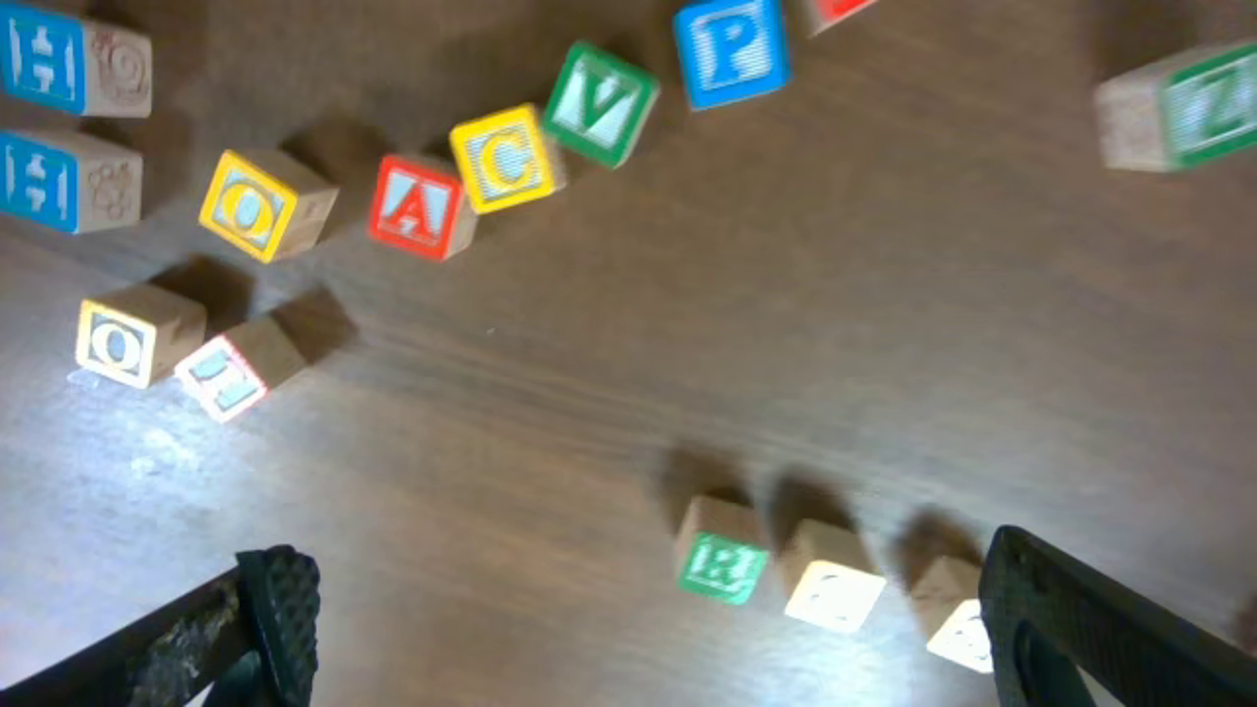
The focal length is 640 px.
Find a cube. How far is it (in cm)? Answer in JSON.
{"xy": [419, 207], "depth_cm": 22.6}
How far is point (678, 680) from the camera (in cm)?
32.9
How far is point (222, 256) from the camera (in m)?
0.271
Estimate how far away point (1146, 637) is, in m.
0.063
